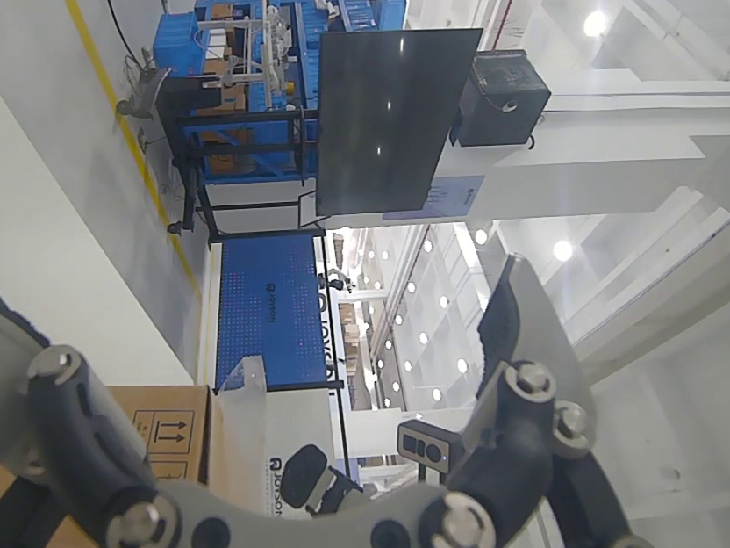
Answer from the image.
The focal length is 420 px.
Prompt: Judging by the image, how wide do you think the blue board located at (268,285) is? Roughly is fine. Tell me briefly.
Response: The width of the blue board located at (268,285) is 0.9 meters.

